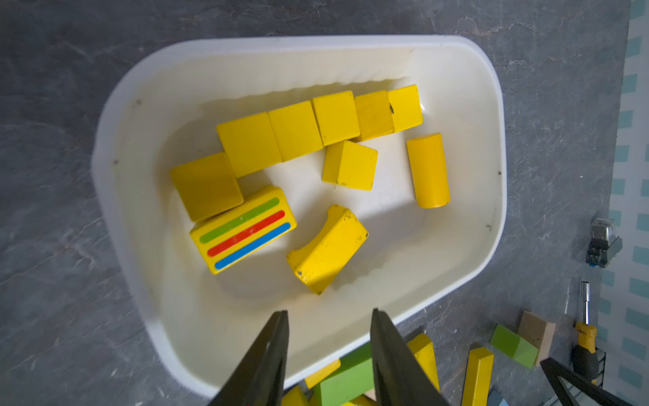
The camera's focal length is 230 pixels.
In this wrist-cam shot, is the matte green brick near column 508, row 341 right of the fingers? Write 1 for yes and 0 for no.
1

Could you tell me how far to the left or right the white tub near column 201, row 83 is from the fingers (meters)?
0.062 m to the left.

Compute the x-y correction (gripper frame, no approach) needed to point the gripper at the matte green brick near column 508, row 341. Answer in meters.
0.237 m to the right / 0.205 m down.

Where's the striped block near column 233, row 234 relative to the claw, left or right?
Left.

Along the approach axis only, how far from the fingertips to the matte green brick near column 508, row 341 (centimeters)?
12.2 cm.

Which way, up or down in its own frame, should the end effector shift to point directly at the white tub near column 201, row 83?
Up.

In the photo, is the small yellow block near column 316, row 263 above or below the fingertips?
Above.

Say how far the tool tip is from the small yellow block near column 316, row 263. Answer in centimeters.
6.8 cm.

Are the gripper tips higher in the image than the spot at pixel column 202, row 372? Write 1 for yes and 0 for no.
1.

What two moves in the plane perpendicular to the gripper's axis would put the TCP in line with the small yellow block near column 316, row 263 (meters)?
0.008 m to the left / 0.025 m down.

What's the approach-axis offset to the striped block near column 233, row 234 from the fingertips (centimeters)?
5.0 cm.

